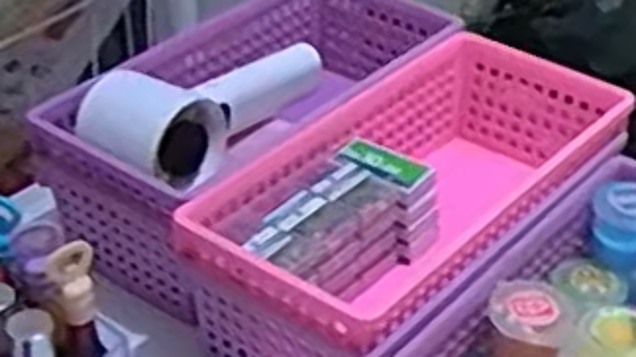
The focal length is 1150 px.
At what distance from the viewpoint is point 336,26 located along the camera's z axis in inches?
29.25

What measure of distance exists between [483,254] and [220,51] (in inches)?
8.67

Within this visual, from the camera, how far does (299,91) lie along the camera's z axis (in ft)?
2.17

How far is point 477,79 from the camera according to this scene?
67.0cm

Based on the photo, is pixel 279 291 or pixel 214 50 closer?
pixel 279 291

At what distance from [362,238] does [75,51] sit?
0.31 m

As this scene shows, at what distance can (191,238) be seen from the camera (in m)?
0.53

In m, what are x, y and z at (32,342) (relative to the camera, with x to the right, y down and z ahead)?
(-0.111, 0.064, 0.447)

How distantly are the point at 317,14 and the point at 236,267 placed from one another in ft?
0.88

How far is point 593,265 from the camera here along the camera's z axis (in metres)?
0.58

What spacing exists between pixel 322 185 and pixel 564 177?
12.3 centimetres

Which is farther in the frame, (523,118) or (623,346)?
(523,118)

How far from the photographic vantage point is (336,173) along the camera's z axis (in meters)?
0.57

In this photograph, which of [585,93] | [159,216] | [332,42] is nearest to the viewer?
[159,216]

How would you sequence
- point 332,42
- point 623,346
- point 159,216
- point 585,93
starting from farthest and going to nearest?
point 332,42 > point 585,93 > point 159,216 > point 623,346

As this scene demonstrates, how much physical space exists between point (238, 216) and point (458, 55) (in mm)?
190

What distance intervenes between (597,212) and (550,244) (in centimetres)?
2.9

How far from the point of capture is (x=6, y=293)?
0.47 m

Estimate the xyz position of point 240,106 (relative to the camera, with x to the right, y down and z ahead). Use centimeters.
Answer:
(-4.1, -3.8, 62.0)

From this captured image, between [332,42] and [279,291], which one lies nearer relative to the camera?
[279,291]

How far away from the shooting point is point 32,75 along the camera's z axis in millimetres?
763

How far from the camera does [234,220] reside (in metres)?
0.54

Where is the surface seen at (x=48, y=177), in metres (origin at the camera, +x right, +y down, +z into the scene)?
(-0.137, 0.000, 0.589)
